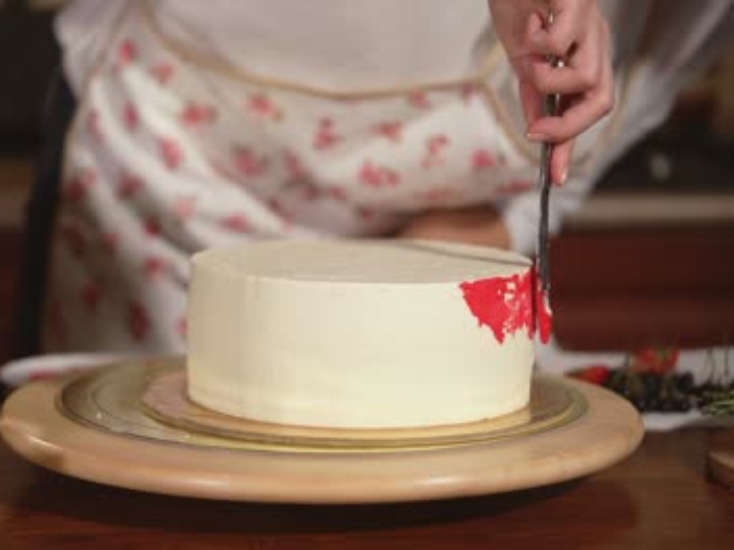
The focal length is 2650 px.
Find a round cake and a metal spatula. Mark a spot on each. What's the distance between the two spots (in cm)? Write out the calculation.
Round cake: pixel (361, 332), depth ≈ 150.8 cm
Metal spatula: pixel (545, 194), depth ≈ 158.9 cm
Difference across the image ≈ 13.9 cm
Depth difference = 158.9 − 150.8 = 8.1 cm
Distance = √(difference across the image² + depth difference²) = √(13.9² + 8.1²) = 16.1 cm
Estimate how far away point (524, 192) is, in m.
2.092
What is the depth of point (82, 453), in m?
1.469
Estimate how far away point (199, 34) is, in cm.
211.7
